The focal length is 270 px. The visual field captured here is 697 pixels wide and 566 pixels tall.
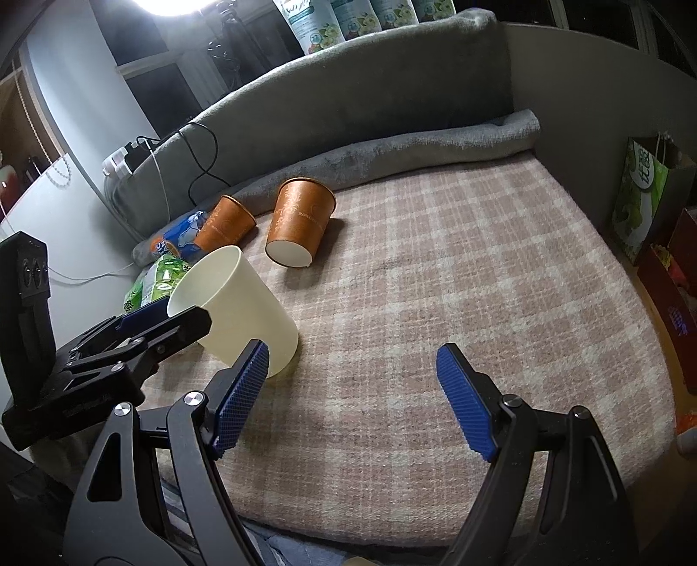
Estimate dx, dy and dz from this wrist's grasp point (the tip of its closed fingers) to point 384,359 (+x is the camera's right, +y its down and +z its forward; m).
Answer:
(0.024, 0.027, 0.065)

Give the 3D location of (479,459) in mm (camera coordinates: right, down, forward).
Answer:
(80, 114, 123)

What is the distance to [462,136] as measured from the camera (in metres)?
0.29

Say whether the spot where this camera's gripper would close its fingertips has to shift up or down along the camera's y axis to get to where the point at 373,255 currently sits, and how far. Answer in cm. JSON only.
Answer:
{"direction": "up", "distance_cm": 5.6}

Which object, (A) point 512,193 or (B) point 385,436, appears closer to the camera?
(B) point 385,436

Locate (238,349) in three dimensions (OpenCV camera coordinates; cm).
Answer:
(-8.1, 5.4, 17.8)

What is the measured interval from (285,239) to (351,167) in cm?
16.3

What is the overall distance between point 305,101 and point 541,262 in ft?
1.17

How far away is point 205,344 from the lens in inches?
6.64

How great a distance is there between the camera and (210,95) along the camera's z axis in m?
0.88

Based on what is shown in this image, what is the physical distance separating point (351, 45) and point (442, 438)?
432 mm

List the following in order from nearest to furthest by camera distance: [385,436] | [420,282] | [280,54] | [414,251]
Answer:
[385,436] → [420,282] → [414,251] → [280,54]

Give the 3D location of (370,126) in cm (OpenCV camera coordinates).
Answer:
(2.9, -21.8, 34.9)

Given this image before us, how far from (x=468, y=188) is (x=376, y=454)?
0.29m

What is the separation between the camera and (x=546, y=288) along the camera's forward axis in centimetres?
17.4

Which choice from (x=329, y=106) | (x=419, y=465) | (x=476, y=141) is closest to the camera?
(x=419, y=465)

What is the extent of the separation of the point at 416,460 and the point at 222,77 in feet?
4.62

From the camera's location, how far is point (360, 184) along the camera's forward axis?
37.3cm

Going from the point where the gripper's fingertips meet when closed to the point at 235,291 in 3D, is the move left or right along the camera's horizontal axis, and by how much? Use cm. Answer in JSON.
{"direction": "left", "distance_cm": 7.6}

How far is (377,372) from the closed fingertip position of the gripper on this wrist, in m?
0.07

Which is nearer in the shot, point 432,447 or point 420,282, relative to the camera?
point 432,447

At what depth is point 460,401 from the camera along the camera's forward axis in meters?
0.08

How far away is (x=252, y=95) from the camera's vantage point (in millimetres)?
313

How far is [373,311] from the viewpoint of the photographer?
0.23 m

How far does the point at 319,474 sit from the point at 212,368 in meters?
0.16

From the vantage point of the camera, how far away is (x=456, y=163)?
0.33 meters

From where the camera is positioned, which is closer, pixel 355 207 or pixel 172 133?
pixel 355 207
